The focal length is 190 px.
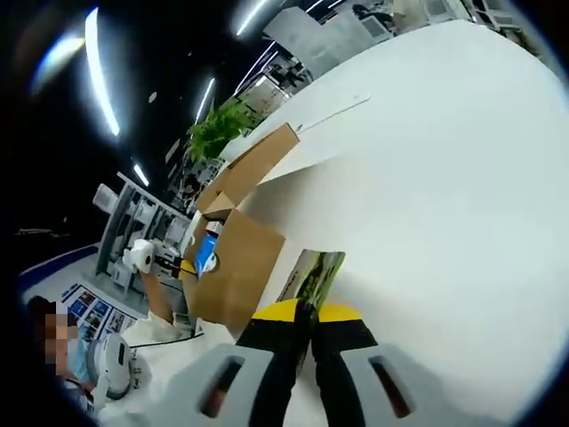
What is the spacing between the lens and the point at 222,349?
2.05 inches

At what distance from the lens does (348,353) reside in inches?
2.05

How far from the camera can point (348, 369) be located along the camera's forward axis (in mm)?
44

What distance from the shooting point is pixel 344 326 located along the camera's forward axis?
0.07 metres

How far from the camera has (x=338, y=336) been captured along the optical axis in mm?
65

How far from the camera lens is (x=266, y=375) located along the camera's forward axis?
43 millimetres

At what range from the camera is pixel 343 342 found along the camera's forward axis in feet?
0.20

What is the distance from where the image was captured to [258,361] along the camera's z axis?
0.05 meters
